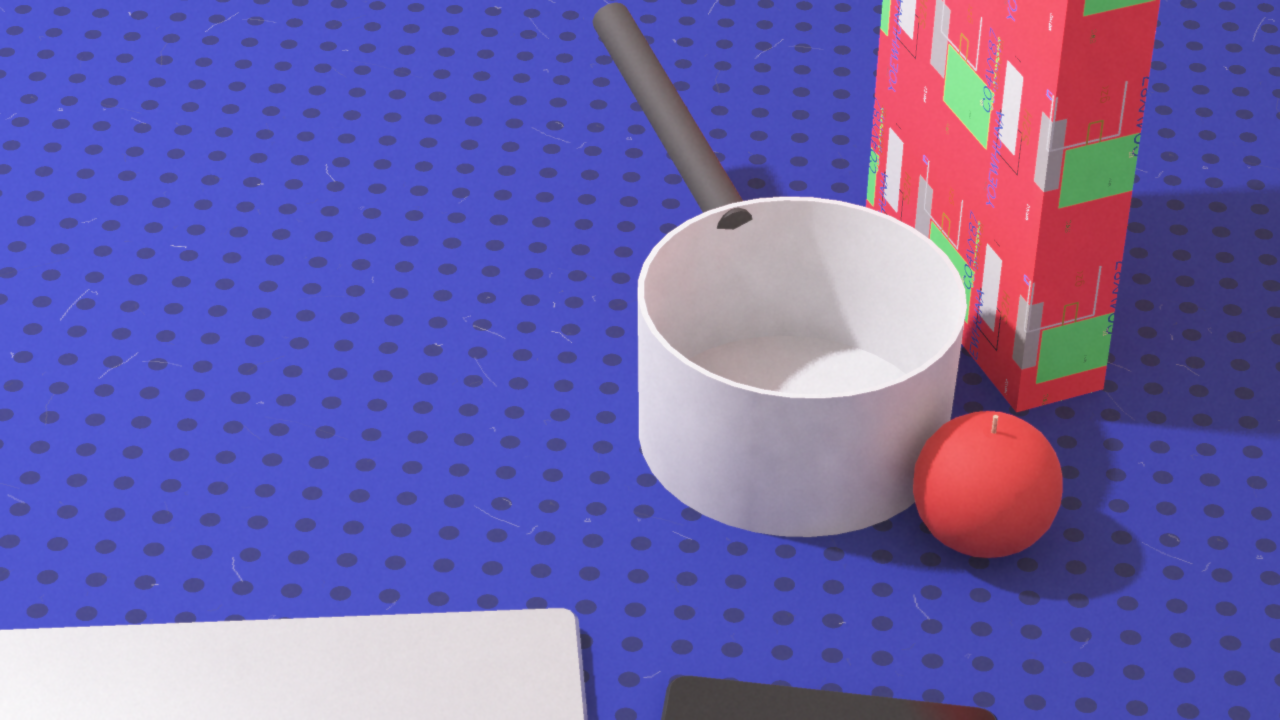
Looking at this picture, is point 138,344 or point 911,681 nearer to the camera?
point 911,681

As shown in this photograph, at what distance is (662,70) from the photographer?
1.75 metres

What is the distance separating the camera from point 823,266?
1.71 m

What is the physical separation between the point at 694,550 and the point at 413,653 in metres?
0.17

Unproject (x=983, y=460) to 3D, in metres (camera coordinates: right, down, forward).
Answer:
(0.171, 0.050, 1.563)

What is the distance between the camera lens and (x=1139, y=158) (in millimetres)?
1885

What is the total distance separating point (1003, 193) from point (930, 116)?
0.275 ft

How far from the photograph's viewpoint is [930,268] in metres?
1.66

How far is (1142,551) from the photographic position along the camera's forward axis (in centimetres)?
161.1

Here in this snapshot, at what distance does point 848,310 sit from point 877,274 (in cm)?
3.4

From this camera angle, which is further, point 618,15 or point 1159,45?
point 1159,45

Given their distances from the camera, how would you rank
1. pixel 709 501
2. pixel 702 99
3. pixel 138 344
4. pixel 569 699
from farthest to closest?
pixel 702 99, pixel 138 344, pixel 709 501, pixel 569 699

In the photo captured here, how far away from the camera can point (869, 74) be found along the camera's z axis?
195.0 centimetres

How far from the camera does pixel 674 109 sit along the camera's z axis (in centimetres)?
172.3

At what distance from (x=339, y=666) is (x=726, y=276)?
1.084 ft

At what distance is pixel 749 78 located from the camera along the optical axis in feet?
6.38

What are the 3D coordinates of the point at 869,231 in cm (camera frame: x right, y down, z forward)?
(12.3, -6.9, 168.2)
